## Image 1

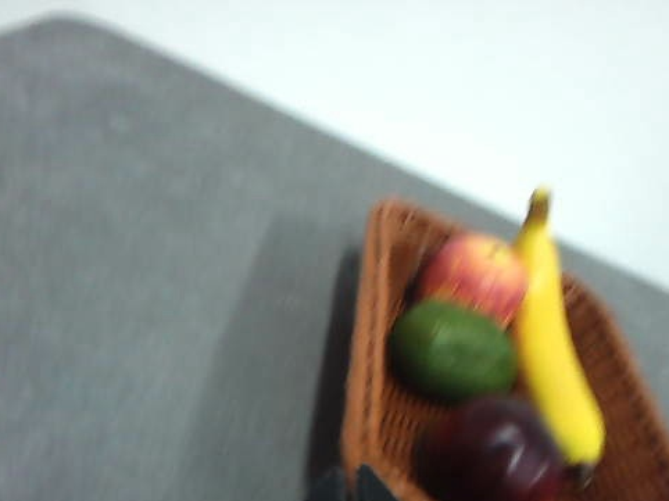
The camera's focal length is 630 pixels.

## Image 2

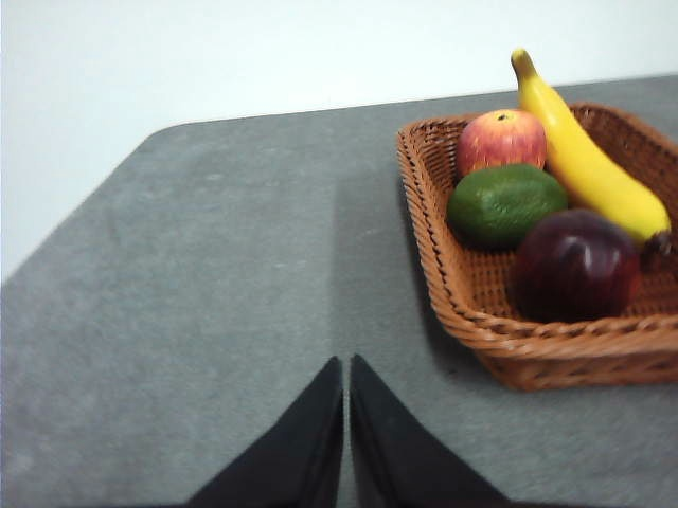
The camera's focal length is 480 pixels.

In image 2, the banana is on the right.
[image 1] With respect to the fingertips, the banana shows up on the right side of the frame.
